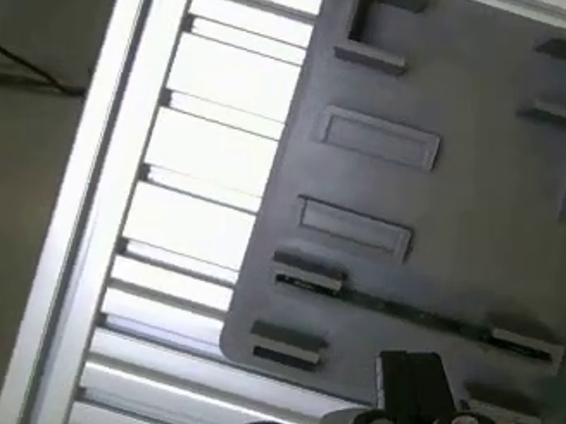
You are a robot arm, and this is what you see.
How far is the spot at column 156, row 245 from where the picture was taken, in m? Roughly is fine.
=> It's 0.36 metres away.
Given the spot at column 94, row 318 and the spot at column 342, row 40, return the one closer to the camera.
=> The spot at column 342, row 40 is closer.
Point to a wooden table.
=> I can't answer that: there isn't a wooden table in the photo.
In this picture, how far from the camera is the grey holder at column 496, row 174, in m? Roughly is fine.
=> 0.33 metres or so.
